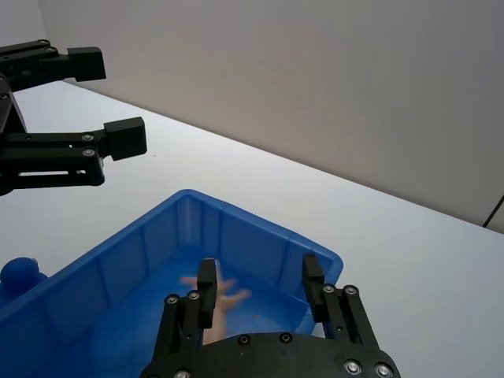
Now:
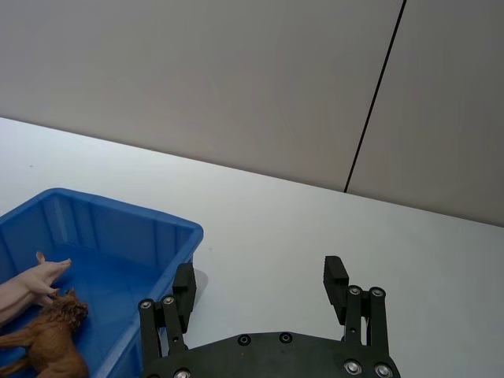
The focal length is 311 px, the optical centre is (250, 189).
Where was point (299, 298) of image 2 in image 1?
[440, 361]
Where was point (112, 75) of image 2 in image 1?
[238, 72]
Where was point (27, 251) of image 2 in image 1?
[157, 249]
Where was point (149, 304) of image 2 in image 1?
on the gripper
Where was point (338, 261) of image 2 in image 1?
on the gripper
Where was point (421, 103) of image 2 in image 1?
out of view
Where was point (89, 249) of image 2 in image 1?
[210, 254]
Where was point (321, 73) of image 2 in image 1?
[489, 86]
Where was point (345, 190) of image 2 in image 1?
[485, 225]
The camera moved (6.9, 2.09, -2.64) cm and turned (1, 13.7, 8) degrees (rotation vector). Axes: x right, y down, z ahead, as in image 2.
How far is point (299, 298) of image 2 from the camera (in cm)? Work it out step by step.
In image 1: (440, 361)
Lens distortion: small
With the camera's turn undone = (440, 361) rotated by (-1, -13.7, -8) degrees = (370, 328)
Shift in x = 370 - 299 = 71 px
Pixels from centre = 370 - 250 = 120 px
Depth = (focal length * move right - pixels from centre * move ahead) / shift = (311 * 6.9 - 120 * (-2.64)) / 71 = (2145.9 - (-316.8)) / 71 = 2462.7 / 71 = 34.7 cm
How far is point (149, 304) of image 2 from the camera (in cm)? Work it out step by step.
In image 1: it moves with the camera, so can't triangulate
Estimated depth ~ 13.9 cm
